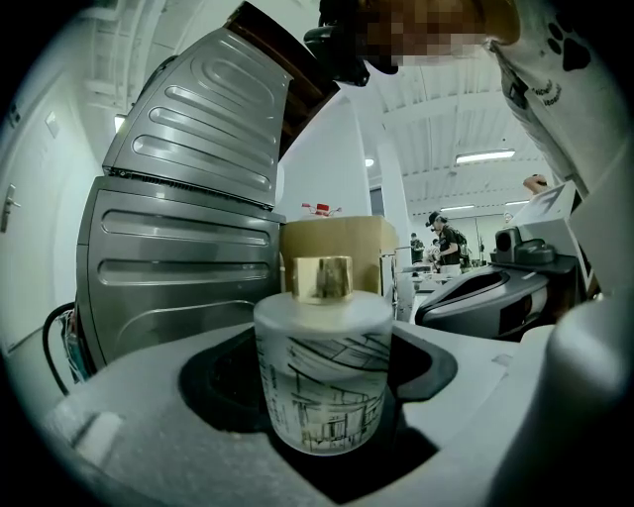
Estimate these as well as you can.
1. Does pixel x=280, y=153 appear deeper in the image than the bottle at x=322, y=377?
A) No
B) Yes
B)
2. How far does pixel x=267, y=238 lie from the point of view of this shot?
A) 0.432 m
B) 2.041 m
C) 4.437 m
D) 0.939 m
A)
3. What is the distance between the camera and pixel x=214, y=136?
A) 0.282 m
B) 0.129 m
A)
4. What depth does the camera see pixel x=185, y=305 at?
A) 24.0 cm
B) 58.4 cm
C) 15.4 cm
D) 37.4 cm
A)
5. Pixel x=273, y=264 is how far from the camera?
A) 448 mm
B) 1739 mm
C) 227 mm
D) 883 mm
A)
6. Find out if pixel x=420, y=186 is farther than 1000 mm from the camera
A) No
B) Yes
B)
